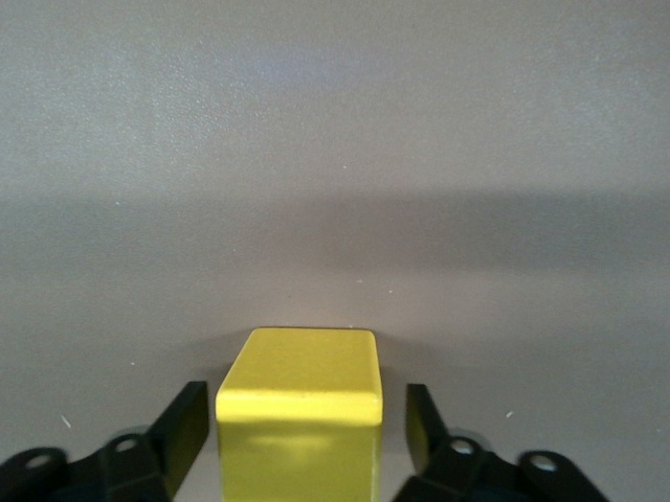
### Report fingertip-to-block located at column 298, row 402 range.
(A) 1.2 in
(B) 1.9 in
B

